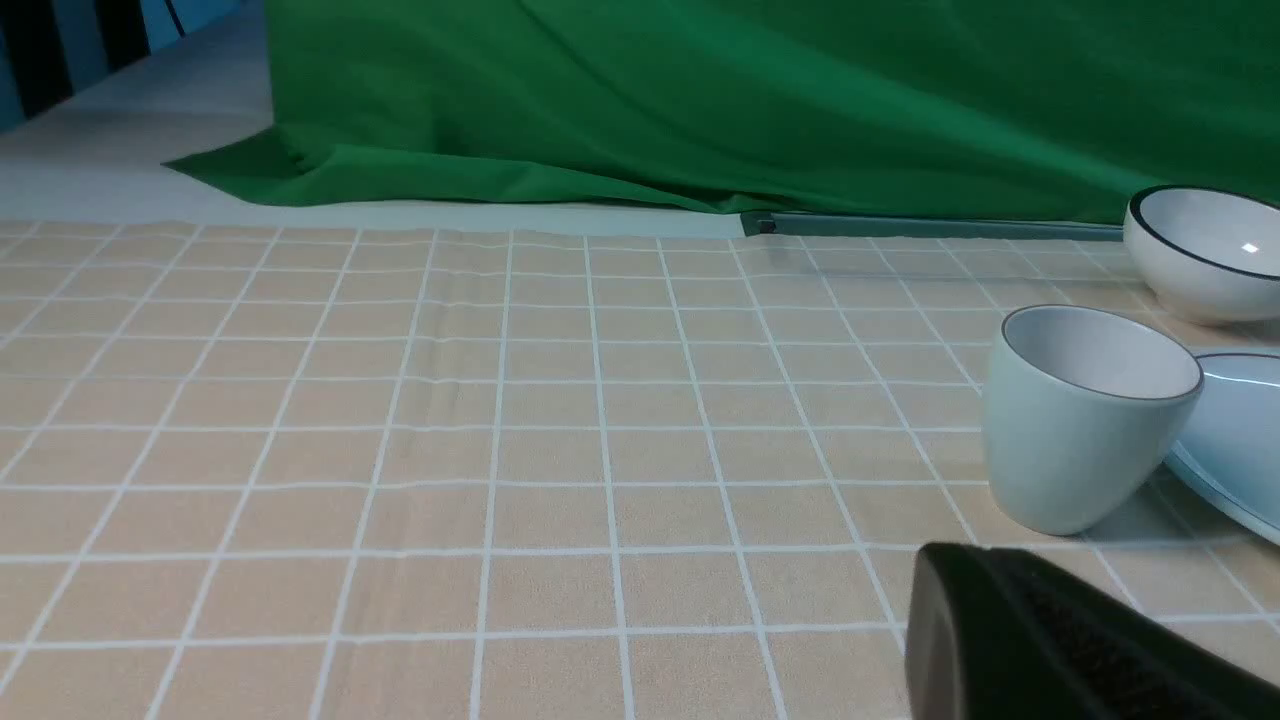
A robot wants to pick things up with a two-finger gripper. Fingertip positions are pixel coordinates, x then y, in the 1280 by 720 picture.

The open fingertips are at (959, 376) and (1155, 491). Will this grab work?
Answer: Yes

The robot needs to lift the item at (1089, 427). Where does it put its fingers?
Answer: [[959, 376], [1201, 456]]

